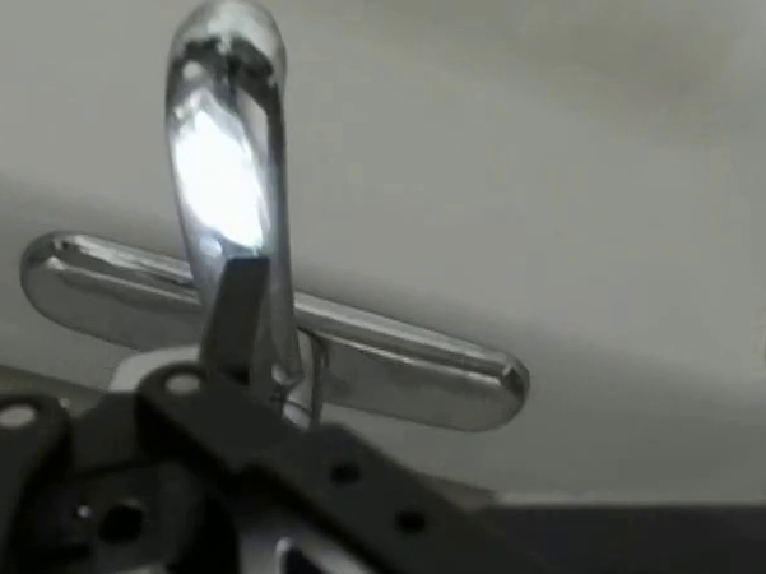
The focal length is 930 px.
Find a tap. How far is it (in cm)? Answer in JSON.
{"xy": [226, 56], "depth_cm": 20.7}
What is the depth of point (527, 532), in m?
0.089
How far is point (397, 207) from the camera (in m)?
0.497
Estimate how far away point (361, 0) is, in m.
0.576
